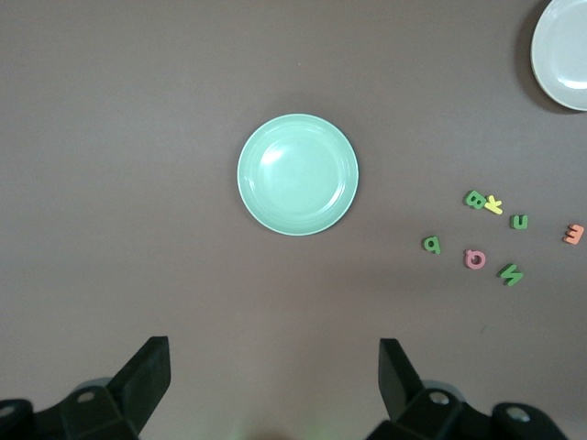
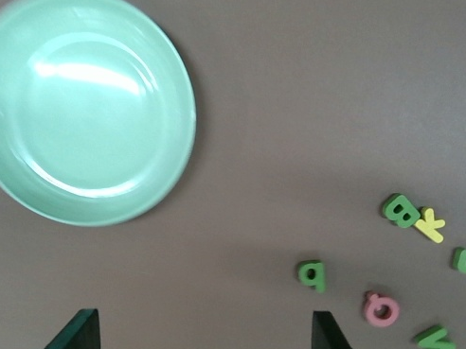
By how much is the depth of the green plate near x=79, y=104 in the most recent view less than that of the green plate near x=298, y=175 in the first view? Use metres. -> 0.272 m
